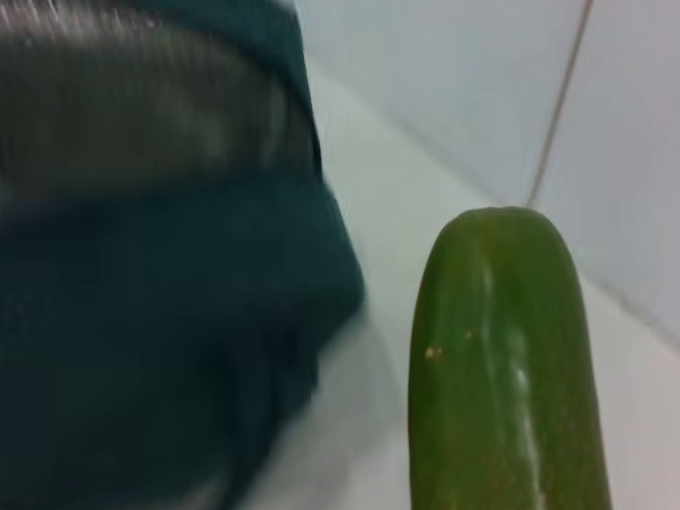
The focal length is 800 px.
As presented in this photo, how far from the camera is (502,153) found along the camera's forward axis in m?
0.511

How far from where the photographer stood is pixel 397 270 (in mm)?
492

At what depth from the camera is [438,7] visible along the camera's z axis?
503 mm

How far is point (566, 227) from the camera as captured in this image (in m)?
0.493

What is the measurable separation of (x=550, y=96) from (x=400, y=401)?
192 millimetres

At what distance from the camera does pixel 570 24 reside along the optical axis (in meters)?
0.427

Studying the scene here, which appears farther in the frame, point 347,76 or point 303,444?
point 347,76

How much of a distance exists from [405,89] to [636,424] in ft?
0.885

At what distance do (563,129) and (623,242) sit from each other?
0.235 ft

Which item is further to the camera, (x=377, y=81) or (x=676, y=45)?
(x=377, y=81)

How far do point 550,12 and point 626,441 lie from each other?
22.7 cm

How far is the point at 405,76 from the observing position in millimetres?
557

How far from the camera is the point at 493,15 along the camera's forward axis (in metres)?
0.471

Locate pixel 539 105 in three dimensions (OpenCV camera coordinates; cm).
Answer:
(11.5, -8.6, 47.0)

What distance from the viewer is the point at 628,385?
1.447 feet

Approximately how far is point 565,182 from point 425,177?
0.116m

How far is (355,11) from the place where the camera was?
22.36 inches

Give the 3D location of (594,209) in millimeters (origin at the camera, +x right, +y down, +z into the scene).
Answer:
(145, -26, 464)

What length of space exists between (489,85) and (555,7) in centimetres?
7.4

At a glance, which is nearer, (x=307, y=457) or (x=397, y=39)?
(x=307, y=457)

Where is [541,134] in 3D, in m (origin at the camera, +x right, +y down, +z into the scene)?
(0.118, -0.071, 0.479)
